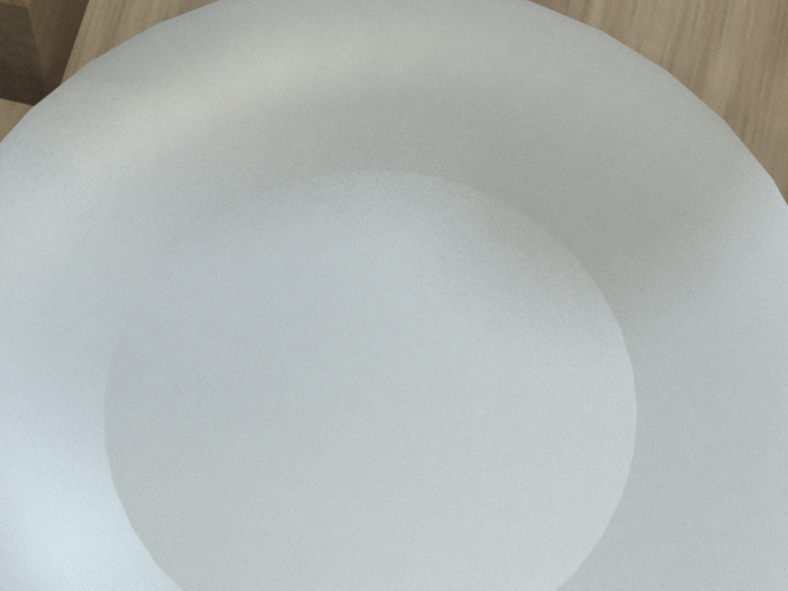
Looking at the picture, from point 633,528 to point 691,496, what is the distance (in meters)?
0.015

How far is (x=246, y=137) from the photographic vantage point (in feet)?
2.262

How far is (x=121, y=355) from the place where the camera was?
67.0cm

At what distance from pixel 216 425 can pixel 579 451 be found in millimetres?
86

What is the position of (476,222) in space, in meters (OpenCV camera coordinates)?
(0.020, -0.018, 0.684)

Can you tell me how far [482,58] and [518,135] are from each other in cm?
2.2

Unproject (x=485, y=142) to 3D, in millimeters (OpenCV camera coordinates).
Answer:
(22, -37, 689)

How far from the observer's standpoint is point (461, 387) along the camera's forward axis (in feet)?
2.184

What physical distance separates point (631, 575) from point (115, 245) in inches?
5.82

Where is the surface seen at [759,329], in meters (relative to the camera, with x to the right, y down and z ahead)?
(0.086, 0.008, 0.661)

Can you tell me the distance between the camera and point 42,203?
2.219 feet

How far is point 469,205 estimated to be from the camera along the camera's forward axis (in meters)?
0.686

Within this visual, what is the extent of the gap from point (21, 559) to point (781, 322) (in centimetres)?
18.5

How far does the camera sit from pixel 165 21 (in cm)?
69.3

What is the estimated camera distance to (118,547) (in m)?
0.647

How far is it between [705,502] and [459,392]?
2.52 inches

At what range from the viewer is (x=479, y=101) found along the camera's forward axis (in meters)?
0.691

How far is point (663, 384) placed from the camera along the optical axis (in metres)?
0.663
